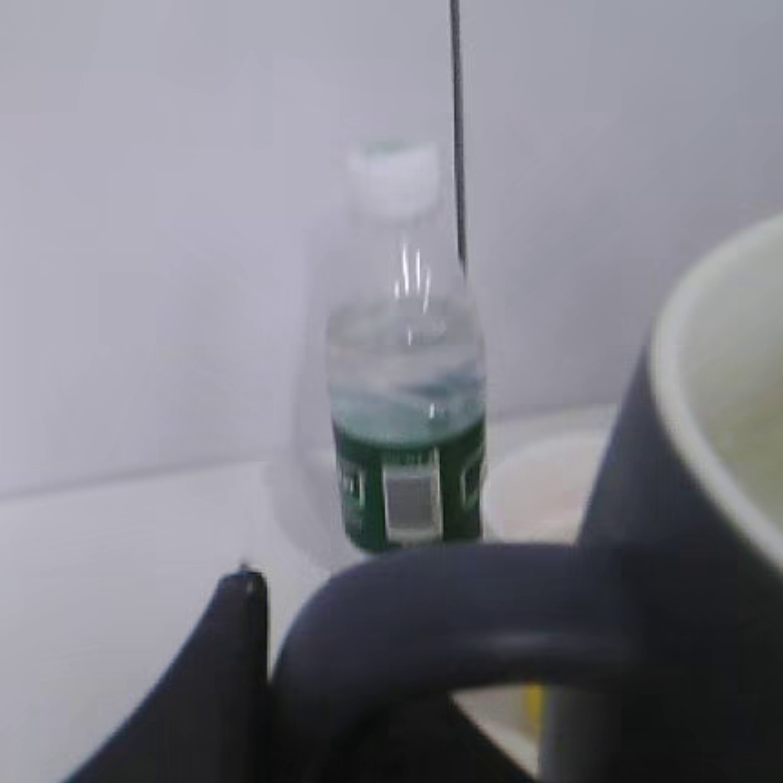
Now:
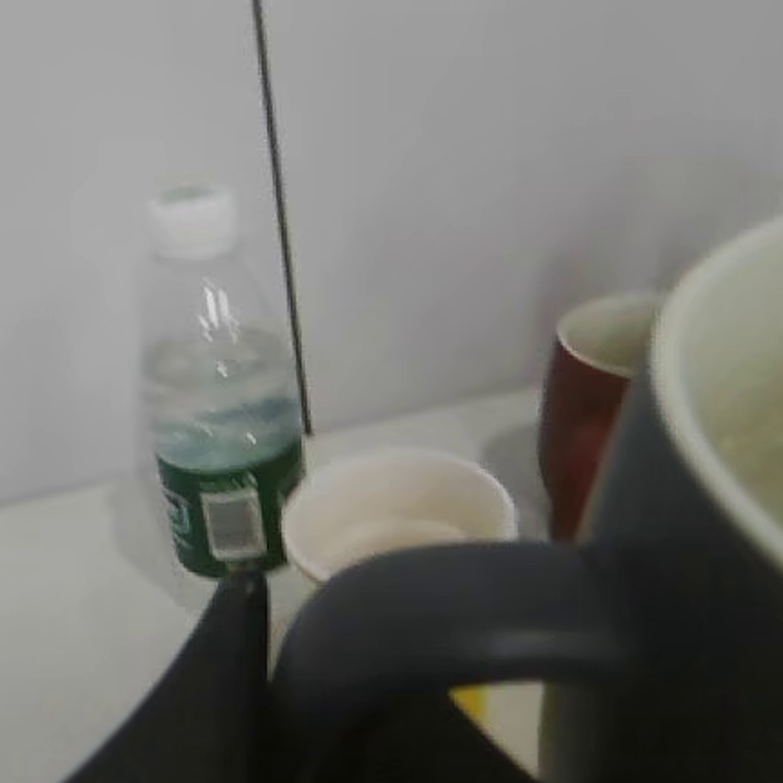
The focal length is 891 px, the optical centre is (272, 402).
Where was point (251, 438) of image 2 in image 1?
[438, 413]
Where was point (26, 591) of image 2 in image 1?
[185, 559]
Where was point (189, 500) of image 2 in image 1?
[369, 474]
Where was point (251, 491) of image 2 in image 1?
[434, 469]
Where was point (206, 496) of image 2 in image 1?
[387, 471]
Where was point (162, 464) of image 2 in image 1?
[340, 434]
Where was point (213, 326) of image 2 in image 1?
[405, 290]
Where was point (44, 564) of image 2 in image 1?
[202, 533]
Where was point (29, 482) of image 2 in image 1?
[186, 452]
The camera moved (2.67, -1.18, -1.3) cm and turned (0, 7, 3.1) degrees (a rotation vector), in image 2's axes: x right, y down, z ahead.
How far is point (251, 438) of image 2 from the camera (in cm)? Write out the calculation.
In image 1: (438, 413)
Lens distortion: small
With the camera's turn undone = (438, 413) rotated by (0, -7, -3.1) degrees = (328, 407)
Parallax in x = 328 − 251 = 77 px
Pixels from centre = 328 − 272 = 56 px
Depth = (focal length × move right − pixels from centre × move ahead) / parallax = (891 × 2.67 − 56 × (-1.3)) / 77 = (2378.97 − (-72.8)) / 77 = 2451.77 / 77 = 31.8 cm
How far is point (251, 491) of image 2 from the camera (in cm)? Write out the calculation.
In image 1: (434, 469)
Lens distortion: small
With the camera's turn undone = (434, 469) rotated by (0, -7, -3.1) degrees = (327, 462)
Parallax in x = 327 − 251 = 76 px
Pixels from centre = 327 − 272 = 55 px
Depth = (focal length × move right − pixels from centre × move ahead) / parallax = (891 × 2.67 − 55 × (-1.3)) / 76 = (2378.97 − (-71.5)) / 76 = 2450.47 / 76 = 32.2 cm
